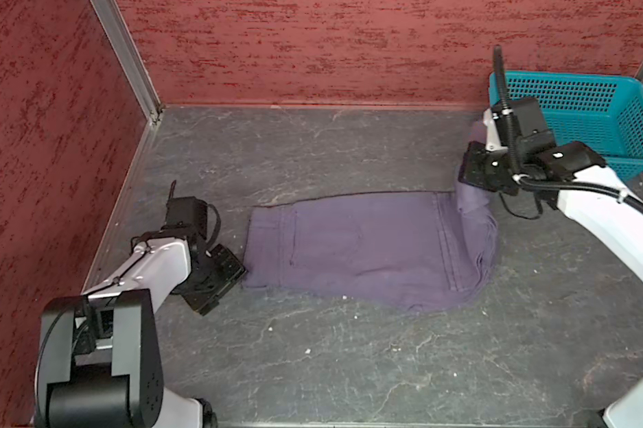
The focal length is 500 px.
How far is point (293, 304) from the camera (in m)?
0.917
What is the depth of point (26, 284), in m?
0.820
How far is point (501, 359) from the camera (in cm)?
85.8
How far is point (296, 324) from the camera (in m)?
0.892
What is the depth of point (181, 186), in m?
1.088
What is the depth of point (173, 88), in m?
1.236
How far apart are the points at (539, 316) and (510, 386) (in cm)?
14.0
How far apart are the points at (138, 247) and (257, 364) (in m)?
0.339
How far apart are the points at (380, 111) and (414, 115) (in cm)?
8.5
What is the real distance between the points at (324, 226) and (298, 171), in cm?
17.0
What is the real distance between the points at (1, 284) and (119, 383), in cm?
46.4
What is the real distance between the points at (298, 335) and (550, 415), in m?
0.438
